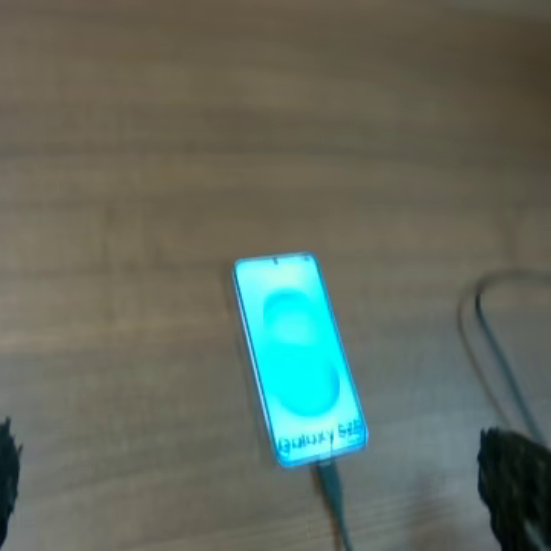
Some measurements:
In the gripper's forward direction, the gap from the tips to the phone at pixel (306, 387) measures 208 mm.
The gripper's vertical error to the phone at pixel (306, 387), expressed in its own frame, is 151 mm down.
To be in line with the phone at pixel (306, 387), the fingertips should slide 34 mm right.
